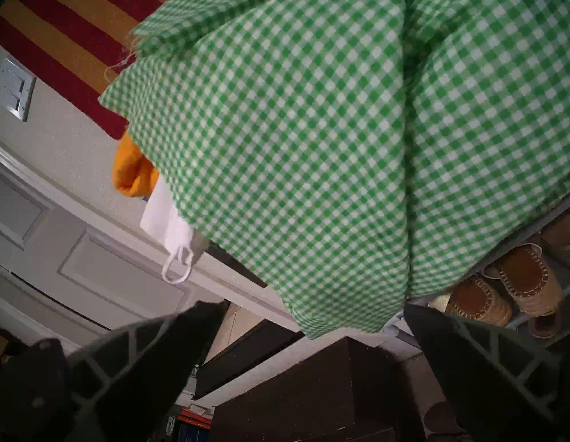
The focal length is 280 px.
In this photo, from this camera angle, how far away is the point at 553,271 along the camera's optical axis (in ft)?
0.97

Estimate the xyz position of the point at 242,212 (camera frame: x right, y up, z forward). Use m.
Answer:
(-0.023, 0.005, 0.152)

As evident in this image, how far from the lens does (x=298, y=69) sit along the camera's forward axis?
108mm

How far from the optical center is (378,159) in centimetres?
10.9

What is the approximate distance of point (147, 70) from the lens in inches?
6.06

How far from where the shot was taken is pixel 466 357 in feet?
0.22

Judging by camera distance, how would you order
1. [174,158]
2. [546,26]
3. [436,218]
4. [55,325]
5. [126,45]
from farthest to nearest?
[55,325] > [126,45] > [174,158] > [436,218] > [546,26]

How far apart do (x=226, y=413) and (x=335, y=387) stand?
2.452 feet

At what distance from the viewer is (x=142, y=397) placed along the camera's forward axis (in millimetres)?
66

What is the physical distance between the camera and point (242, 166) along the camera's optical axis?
0.14 metres

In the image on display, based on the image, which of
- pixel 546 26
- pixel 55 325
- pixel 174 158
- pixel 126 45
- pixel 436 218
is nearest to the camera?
pixel 546 26

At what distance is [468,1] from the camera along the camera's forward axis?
0.08 meters

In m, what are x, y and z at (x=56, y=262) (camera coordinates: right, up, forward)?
(-1.054, -0.178, 1.186)

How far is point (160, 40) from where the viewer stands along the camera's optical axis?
0.402 ft

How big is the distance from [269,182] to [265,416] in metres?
1.14

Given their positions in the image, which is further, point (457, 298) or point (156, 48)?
point (457, 298)

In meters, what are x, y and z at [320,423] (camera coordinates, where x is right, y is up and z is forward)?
(0.099, -0.605, 0.750)

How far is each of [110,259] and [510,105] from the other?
155.9cm

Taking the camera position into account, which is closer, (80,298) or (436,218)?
(436,218)

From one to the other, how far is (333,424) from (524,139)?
0.88m

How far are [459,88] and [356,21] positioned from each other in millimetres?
45

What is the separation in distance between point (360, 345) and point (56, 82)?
106.5 cm

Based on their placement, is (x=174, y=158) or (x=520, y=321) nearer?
(x=174, y=158)
